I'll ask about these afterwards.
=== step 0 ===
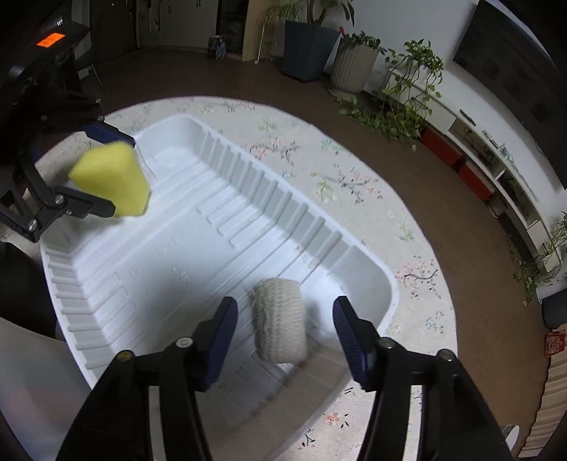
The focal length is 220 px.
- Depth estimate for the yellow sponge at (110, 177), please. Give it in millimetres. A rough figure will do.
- The yellow sponge at (110, 177) sits about 105 millimeters away.
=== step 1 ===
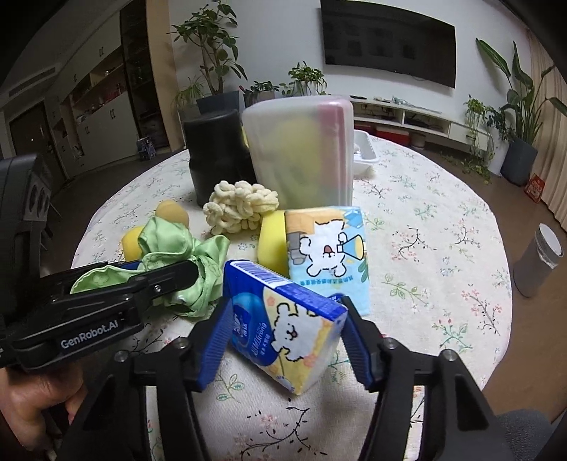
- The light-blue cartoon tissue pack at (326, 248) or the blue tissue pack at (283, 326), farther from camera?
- The light-blue cartoon tissue pack is farther.
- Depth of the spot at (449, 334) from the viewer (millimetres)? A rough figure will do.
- Around 121 millimeters.
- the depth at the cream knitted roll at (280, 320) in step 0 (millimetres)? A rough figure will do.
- Close to 119 millimeters.
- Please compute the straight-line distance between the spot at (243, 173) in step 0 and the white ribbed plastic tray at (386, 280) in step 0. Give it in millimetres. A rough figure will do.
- About 137 millimeters.
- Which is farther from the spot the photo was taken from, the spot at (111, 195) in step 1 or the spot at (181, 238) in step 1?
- I'd go with the spot at (111, 195) in step 1.
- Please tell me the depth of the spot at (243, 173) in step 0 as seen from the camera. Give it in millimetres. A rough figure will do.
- Close to 171 millimeters.
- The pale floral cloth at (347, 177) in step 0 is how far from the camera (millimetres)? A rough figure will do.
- About 214 millimeters.
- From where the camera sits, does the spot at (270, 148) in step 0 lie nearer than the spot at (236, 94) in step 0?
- Yep
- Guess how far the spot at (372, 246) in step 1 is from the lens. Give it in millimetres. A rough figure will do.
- I'd say 195 millimeters.
